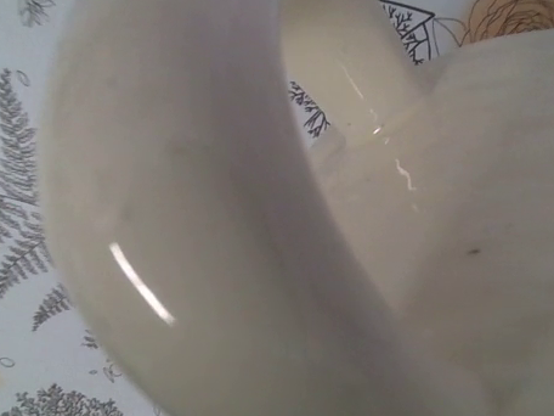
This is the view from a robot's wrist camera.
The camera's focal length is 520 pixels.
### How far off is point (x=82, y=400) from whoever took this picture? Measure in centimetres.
20.7 centimetres

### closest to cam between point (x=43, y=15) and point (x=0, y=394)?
point (x=43, y=15)

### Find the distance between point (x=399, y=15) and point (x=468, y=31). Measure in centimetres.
2.0 centimetres

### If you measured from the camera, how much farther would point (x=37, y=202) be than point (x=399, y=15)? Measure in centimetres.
2.6 centimetres

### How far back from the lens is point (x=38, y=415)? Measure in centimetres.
21.1 centimetres

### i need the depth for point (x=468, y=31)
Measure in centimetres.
15.2 centimetres

